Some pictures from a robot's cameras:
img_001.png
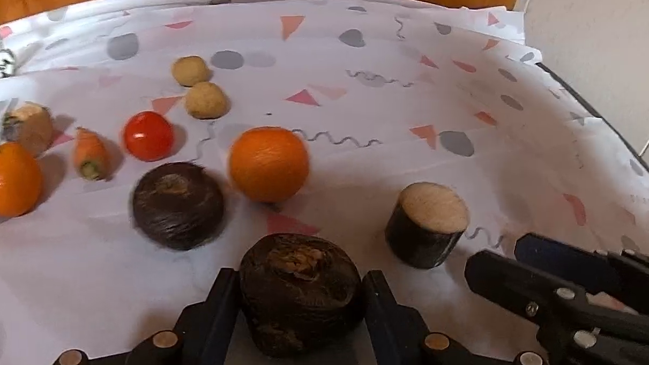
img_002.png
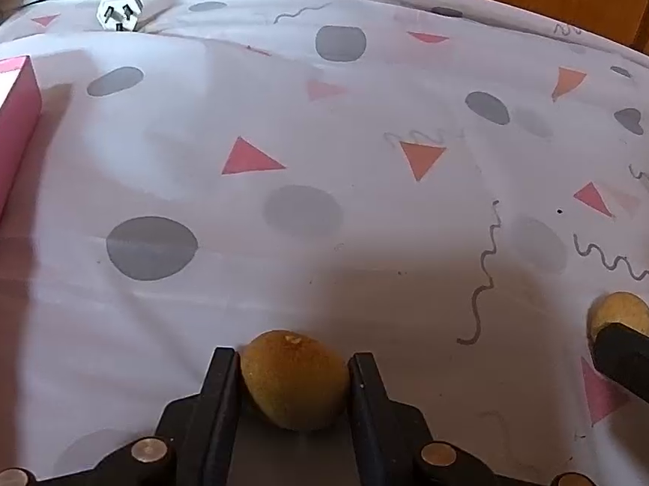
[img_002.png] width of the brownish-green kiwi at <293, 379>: 0.026 m.
